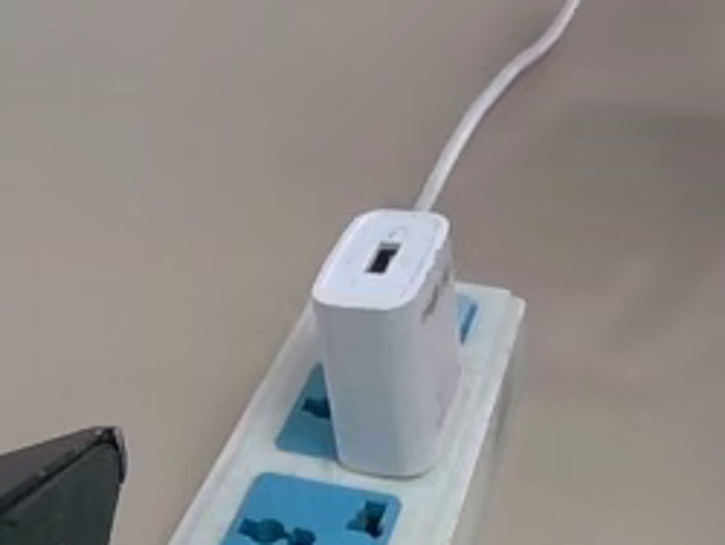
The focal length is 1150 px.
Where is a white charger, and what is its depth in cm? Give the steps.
Location: (390, 343)
Edges: (380, 209), (393, 476)
Apparent size = sqrt((393 - 380)^2 + (476 - 209)^2) = 267 px
Physical size: about 5.9 cm
Depth = focal length * physical size / apparent size = 1150 * 5.9 / 267 = 25.4 cm
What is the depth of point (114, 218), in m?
0.389
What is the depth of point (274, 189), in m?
0.405
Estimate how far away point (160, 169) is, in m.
0.414
